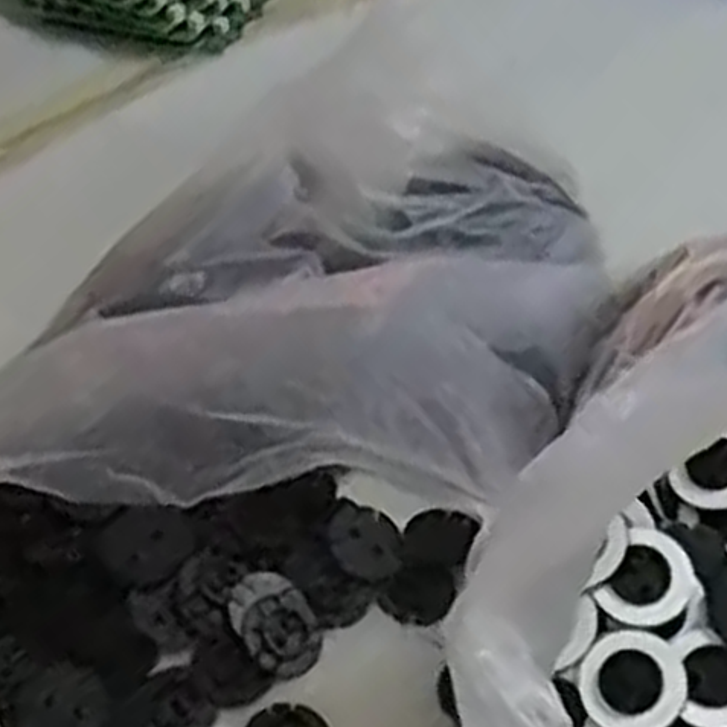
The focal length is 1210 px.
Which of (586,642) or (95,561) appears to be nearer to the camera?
(586,642)

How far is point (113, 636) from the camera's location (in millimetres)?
392

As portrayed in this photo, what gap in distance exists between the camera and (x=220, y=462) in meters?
0.34

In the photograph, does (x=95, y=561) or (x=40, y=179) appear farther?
(x=40, y=179)

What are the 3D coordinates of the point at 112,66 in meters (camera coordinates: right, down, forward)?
(-0.133, -0.157, 0.624)

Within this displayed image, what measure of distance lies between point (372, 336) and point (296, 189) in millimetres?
181

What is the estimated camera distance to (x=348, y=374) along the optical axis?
0.33m

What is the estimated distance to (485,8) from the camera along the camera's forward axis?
2.194ft

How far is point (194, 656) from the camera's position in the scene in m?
0.39

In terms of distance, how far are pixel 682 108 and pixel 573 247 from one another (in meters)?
0.18

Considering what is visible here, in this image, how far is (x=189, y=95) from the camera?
62.2 cm

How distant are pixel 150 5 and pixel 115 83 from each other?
0.173ft

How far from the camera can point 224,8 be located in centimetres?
66.9

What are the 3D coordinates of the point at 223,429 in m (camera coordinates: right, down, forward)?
(-0.039, 0.018, 0.335)

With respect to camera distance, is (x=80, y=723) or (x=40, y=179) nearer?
(x=80, y=723)

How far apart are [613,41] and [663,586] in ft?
1.35

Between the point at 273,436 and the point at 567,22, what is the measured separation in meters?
0.42

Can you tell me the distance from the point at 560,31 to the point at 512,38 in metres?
0.04

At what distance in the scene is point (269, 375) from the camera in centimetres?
33.2

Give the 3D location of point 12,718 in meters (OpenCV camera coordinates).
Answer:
(-0.109, 0.110, 0.377)

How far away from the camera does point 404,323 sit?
0.35 m

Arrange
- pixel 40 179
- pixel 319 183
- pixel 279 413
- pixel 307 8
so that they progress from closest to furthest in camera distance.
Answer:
1. pixel 279 413
2. pixel 319 183
3. pixel 40 179
4. pixel 307 8

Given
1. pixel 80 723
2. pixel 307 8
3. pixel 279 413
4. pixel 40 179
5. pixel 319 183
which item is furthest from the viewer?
pixel 307 8
